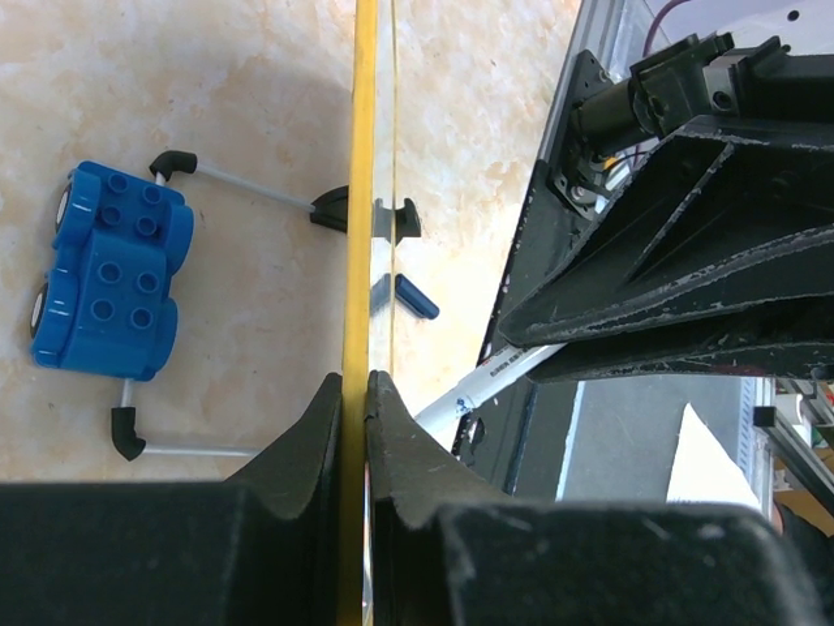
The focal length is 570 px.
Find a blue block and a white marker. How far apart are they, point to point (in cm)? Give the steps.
Blue block: pixel (106, 329), depth ≈ 23.1 cm
White marker: pixel (514, 361), depth ≈ 17.1 cm
Difference across the image ≈ 15.1 cm
Depth difference = 23.1 − 17.1 = 6.0 cm
Distance = √(difference across the image² + depth difference²) = √(15.1² + 6.0²) = 16.2 cm
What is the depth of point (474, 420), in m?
0.417
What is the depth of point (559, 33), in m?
0.594
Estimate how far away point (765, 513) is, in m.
0.731
